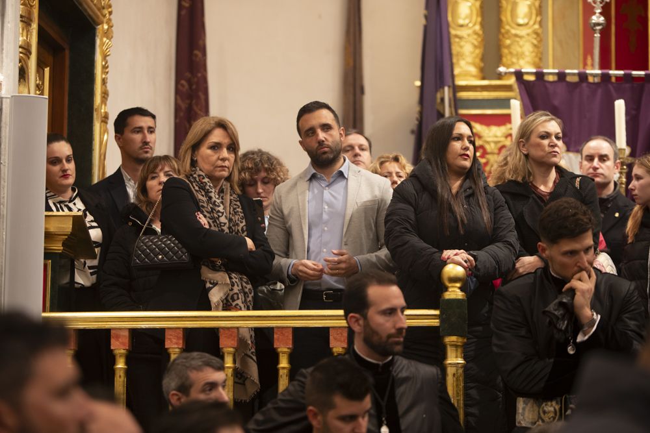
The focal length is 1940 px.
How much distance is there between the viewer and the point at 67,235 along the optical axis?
28.5 feet

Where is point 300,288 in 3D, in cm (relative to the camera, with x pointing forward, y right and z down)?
(965, -12, 36)

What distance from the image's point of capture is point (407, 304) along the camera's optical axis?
30.5 feet

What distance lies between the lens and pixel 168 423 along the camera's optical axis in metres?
5.13

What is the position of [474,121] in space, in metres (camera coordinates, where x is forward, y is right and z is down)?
(18.27, 1.40, -0.89)

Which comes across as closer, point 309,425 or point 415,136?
point 309,425

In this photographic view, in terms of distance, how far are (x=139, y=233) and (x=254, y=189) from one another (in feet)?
6.04

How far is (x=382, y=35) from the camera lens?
1980 cm

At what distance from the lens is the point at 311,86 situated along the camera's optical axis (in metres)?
19.5

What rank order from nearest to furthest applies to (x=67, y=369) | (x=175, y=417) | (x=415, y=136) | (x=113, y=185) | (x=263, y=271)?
(x=67, y=369) → (x=175, y=417) → (x=263, y=271) → (x=113, y=185) → (x=415, y=136)

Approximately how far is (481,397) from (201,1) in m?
11.1

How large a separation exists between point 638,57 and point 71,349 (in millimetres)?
12097

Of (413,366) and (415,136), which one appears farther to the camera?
(415,136)

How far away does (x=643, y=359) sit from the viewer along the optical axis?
9.85ft

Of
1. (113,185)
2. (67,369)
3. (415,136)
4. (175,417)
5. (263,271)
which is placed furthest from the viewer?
(415,136)

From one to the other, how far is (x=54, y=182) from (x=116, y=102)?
15.3ft

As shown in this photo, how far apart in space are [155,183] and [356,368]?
3.70 m

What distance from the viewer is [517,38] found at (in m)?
19.1

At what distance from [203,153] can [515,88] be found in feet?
28.6

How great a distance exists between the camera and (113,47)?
49.2 ft

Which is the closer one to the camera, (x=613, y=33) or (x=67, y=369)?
(x=67, y=369)

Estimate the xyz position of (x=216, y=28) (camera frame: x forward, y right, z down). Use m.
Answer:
(19.61, -1.09, -1.90)

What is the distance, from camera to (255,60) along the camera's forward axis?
64.3ft
